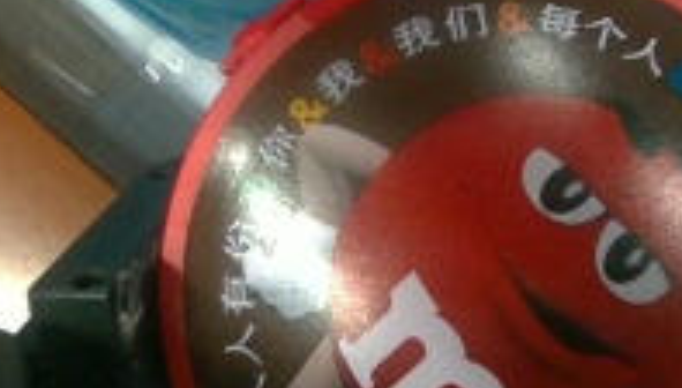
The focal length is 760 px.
Please compare pixel x=669, y=74 and pixel x=119, y=150 and say which is nearer to the camera.
Answer: Pixel x=669, y=74.
what is distance of pixel x=431, y=136 to the camera
Report lengths in cm.
Answer: 7.2cm.
Determine whether pixel x=320, y=19 is located at a distance greater than 16cm from the camera. (Y/N)
Answer: N.
Tell me how far into the scene pixel x=559, y=119 sits, measured from the camera. Report lengths in cm.
Answer: 7.1cm.
How far away from the viewer does pixel x=427, y=223 sit, in cm?
Answer: 7.3cm.
what is distance between pixel x=119, y=150 and pixel x=320, y=19
Report lengths in cm.
Answer: 14.6cm.
